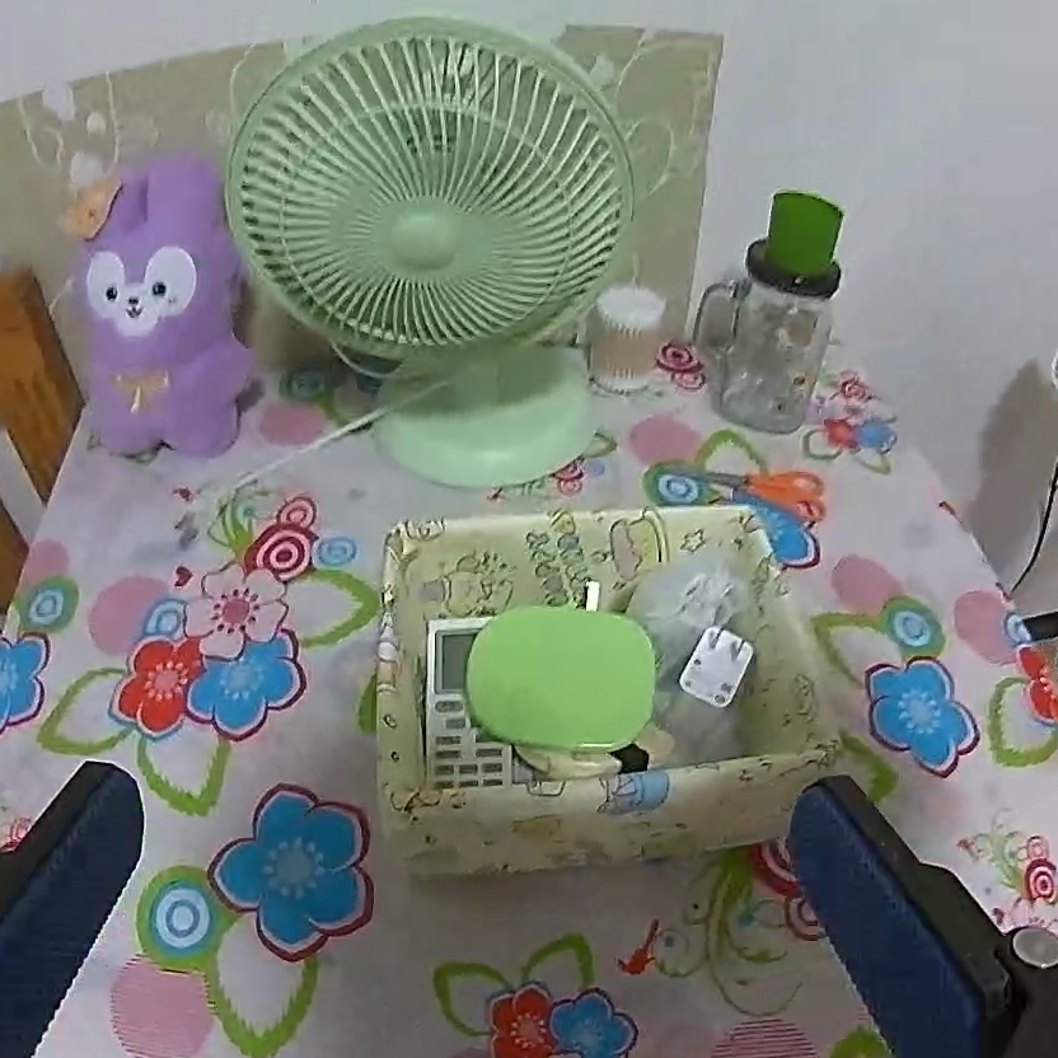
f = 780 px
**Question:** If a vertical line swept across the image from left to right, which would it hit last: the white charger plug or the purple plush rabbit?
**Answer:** the white charger plug

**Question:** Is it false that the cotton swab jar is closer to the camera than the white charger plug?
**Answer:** yes

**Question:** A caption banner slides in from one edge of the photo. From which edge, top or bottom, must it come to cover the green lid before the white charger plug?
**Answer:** top

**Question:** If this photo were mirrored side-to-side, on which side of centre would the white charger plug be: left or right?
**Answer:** left

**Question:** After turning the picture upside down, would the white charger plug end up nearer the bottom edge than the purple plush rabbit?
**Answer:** no

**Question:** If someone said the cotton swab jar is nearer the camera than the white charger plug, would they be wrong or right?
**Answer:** wrong

